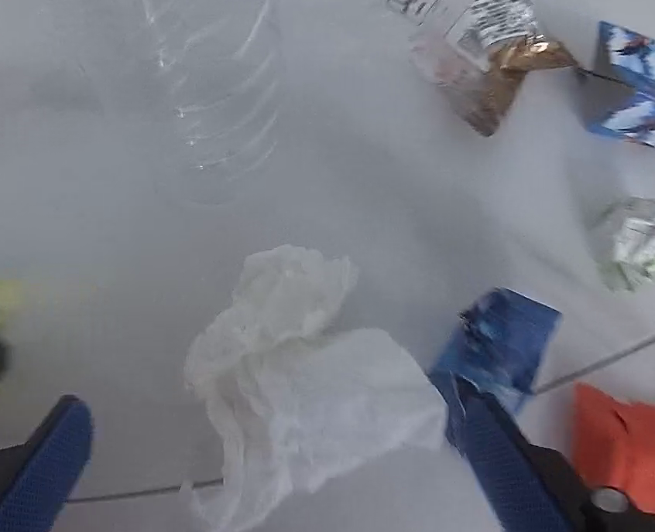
[request] I need the actual distance from the snack bag at column 478, row 46 to the crumpled white tissue at column 307, row 388, not the on-screen one. Answer in a sentence.
[reply] The distance separating the snack bag at column 478, row 46 and the crumpled white tissue at column 307, row 388 is roughly 16.2 centimeters.
[request] Give me the depth of the orange wrapper at column 619, row 441. Answer in a sentence.
[reply] The photo places the orange wrapper at column 619, row 441 at a depth of 13.1 centimeters.
[request] What distance separates the spot at pixel column 95, row 399 from the small paper ball at column 632, row 240? Reply in plain English.
[reply] Straight-line distance, the spot at pixel column 95, row 399 to the small paper ball at column 632, row 240: 22.0 centimeters.
[request] Please determine how far apart the orange wrapper at column 619, row 441 and the blue carton at column 642, row 86 are. Answer in a sentence.
[reply] The blue carton at column 642, row 86 lies at a distance from the orange wrapper at column 619, row 441 of about 15.1 centimeters.
[request] distance from camera to the spot at pixel column 379, row 153? Answer in a sentence.
[reply] Seen from the camera, the spot at pixel column 379, row 153 lies at a depth of 20.8 centimeters.
